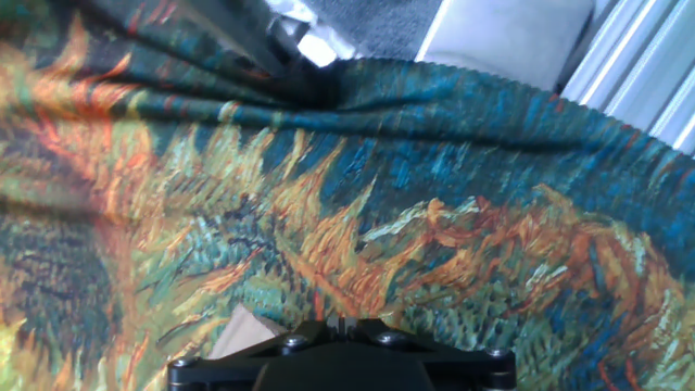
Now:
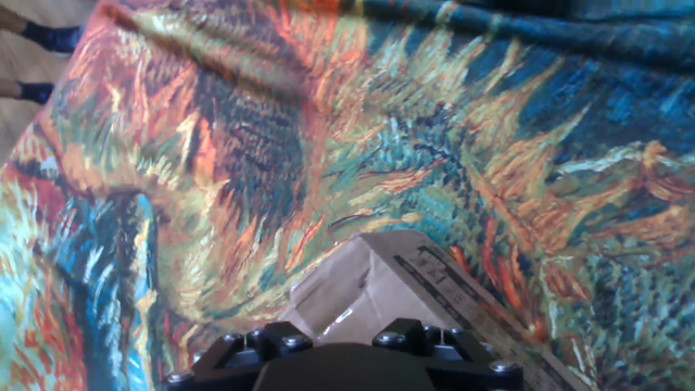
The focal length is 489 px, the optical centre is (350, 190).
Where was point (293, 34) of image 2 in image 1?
[65, 144]
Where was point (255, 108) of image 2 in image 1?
[38, 232]
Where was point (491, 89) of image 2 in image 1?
[288, 174]
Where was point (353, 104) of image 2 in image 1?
[152, 211]
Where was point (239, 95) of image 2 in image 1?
[14, 221]
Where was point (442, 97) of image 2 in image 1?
[244, 188]
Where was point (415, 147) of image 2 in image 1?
[229, 241]
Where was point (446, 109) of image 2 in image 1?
[251, 199]
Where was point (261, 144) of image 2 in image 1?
[55, 272]
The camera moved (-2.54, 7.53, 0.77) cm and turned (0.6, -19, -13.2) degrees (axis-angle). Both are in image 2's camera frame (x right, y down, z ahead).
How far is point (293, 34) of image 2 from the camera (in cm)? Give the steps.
Match in image 1: (65, 144)
Lens distortion: small
Without the rotation = (65, 144) rotated by (-0.6, 19, 13.2) degrees = (267, 115)
Disparity in y = 115 - 34 = 81 px
Pixels from centre = 115 - 190 = -75 px
Depth = (focal length * move down - pixels from centre * move ahead) / disparity = (489 * 7.53 - (-75) * 0.77) / 81 = (3682.17 - (-57.75)) / 81 = 3739.92 / 81 = 46.2 cm
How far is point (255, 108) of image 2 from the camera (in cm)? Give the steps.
Match in image 1: (38, 232)
Lens distortion: small
Without the rotation = (38, 232) rotated by (-0.6, 19, 13.2) degrees = (229, 186)
Disparity in y = 186 - 108 = 78 px
Pixels from centre = 186 - 190 = -4 px
Depth = (focal length * move down - pixels from centre * move ahead) / disparity = (489 * 7.53 - (-4) * 0.77) / 78 = (3682.17 - (-3.08)) / 78 = 3685.25 / 78 = 47.2 cm
